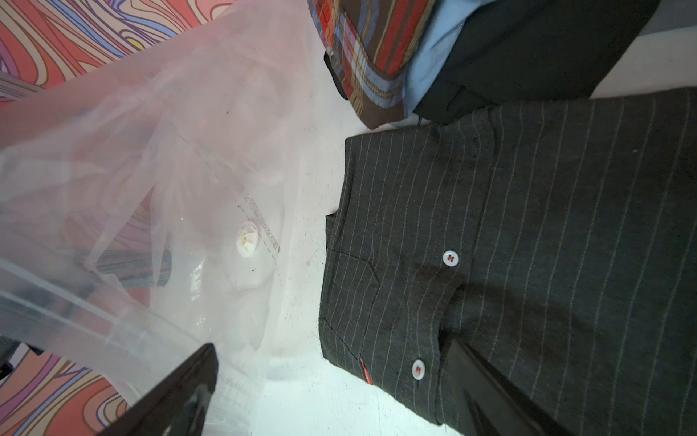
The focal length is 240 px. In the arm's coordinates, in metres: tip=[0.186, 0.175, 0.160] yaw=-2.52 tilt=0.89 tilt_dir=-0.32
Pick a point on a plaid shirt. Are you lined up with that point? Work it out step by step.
Plaid shirt: at (371, 49)
Going straight down, the gripper lands at: (436, 315)
Offset right in the image ≈ -0.005 m
Offset up in the image ≈ 0.171 m
Image right, in the arm's axes = (cos(yaw), sin(yaw)) = (cos(-2.52), sin(-2.52)) = (-0.813, -0.582)
Image up, in the arm's axes = (-sin(yaw), cos(yaw)) = (0.582, -0.813)
Move = offset right × image right + offset up × image up = -0.005 × (-0.813, -0.582) + 0.171 × (0.582, -0.813) = (0.104, -0.136) m
New position = tip + move = (0.186, 0.175) + (0.104, -0.136) = (0.290, 0.039) m
Length of the move = √(0.104² + (-0.136)²) = 0.171 m
Lined up (within 0.02 m)? 0.171 ≥ 0.02, so no
